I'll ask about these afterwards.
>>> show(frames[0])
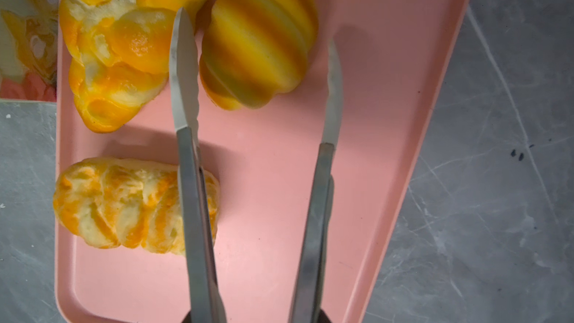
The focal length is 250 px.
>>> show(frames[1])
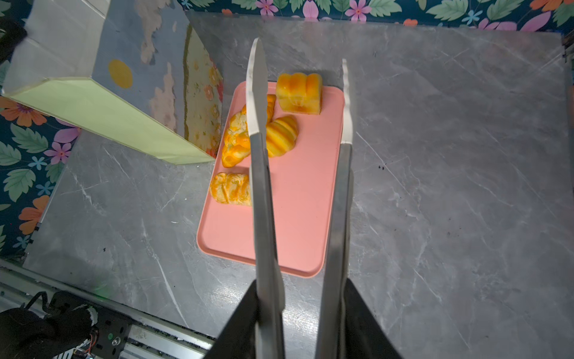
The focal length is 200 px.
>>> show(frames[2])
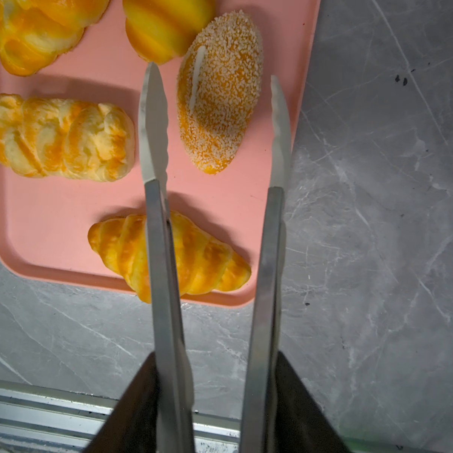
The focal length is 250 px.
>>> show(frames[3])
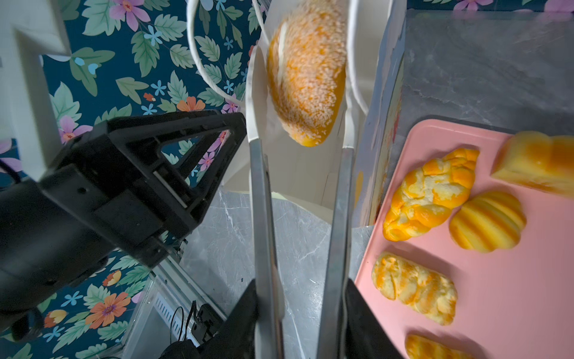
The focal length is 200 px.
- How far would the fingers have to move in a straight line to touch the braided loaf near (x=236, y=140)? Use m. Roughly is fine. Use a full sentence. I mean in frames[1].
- The distance separating the braided loaf near (x=236, y=140) from the fingertips is 0.38 m.
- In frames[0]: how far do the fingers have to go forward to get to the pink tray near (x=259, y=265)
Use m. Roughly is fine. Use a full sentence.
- The remaining forward travel before the fingers are even with the pink tray near (x=259, y=265) is 0.10 m.
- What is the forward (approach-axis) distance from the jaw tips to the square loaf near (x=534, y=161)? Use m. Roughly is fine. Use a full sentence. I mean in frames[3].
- Along the tool axis, the square loaf near (x=534, y=161) sits beyond the tool tip by 0.15 m.
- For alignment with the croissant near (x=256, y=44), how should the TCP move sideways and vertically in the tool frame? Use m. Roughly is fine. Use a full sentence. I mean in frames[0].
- Aligning the claw with the croissant near (x=256, y=44) in the gripper's frame takes 0.00 m right and 0.09 m up.
